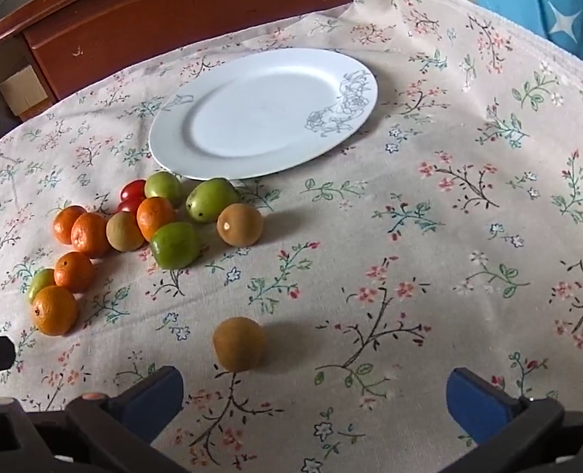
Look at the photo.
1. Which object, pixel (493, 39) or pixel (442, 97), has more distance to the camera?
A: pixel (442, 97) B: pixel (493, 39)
A
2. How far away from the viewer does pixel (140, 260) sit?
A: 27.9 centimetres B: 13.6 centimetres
A
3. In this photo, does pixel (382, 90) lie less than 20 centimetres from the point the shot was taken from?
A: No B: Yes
A
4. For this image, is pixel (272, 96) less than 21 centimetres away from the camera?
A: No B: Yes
A
